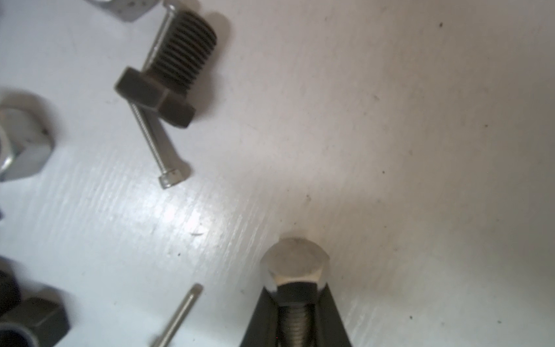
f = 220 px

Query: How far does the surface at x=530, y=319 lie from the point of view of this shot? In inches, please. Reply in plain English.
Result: Around 4.0 in.
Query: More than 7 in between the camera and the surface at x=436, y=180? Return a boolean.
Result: False
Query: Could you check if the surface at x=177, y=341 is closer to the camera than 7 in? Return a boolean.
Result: True
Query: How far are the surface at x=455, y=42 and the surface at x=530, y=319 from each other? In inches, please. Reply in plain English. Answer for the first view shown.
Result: 5.2 in or so.
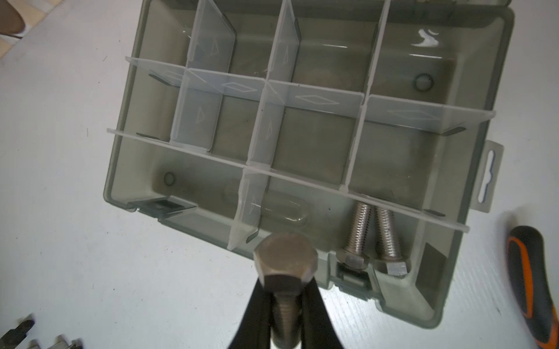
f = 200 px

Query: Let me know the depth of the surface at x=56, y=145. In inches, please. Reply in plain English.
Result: Approximately 11.0 in.
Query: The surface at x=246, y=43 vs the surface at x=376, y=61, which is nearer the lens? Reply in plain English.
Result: That's the surface at x=376, y=61.
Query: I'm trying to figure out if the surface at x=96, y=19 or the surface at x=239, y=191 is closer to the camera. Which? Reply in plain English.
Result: Should be the surface at x=239, y=191.
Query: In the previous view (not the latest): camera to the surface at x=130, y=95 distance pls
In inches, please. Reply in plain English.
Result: Looks like 2.6 in.
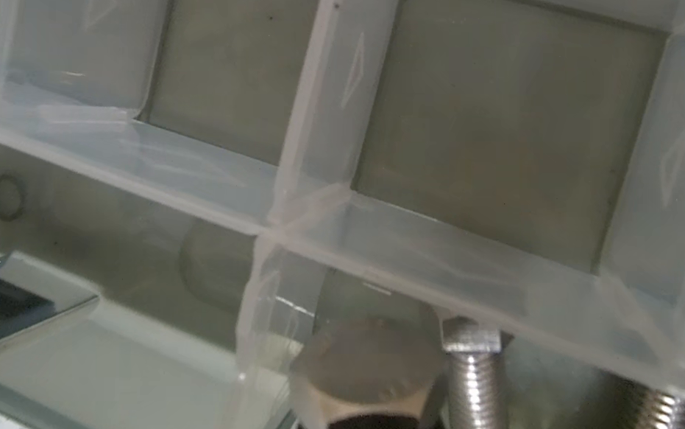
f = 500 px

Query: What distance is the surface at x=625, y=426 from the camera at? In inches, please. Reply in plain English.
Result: I'd say 5.0 in.
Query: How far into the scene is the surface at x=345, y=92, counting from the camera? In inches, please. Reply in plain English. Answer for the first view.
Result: Depth: 3.3 in.
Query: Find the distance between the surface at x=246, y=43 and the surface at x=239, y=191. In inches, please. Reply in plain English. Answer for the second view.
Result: Around 6.2 in, point to point.
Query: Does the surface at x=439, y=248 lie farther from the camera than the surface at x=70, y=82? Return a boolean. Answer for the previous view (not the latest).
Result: False
